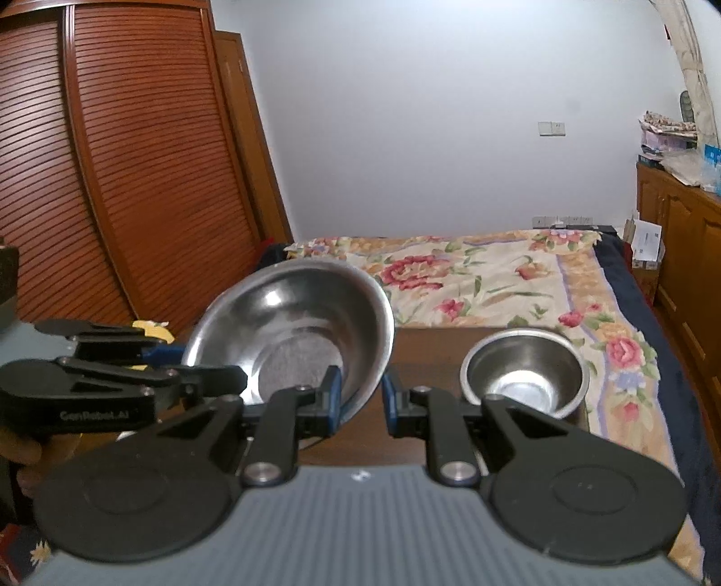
Q1. How far back from the lens is pixel (x=368, y=115) (millimetres)? No need to be exact.
A1. 1833 millimetres.

Q2. Now determine: the floral cover @ (x=495, y=278) or the large steel bowl @ (x=289, y=311), which is farther from the camera?
A2. The floral cover.

Q3. What is the direct line distance between the small steel bowl @ (x=526, y=373) and the floral cover @ (x=495, y=278) (millimetres)? No need to be exact.
A3. 762 millimetres.

Q4. Between the wooden table @ (x=429, y=352) and the slatted wardrobe @ (x=112, y=157), what's closest to the camera?
A4. The wooden table.

Q5. How much farther from the camera is pixel (x=350, y=17) than pixel (x=434, y=396) (millimetres)? No need to be exact.
A5. 1412 millimetres.

Q6. Which one is more distant from the lens: the small steel bowl @ (x=526, y=373) or pixel (x=121, y=188)?
A6. Pixel (x=121, y=188).

Q7. What's the distance from my viewpoint to pixel (x=222, y=205) (millimetres)? No need to be exact.
A7. 1219 millimetres.

Q8. If you stretched a string from the slatted wardrobe @ (x=112, y=157) straight to the wooden table @ (x=429, y=352), how long would it be (millimetres)? No need to be exact.
A8. 1033 millimetres.

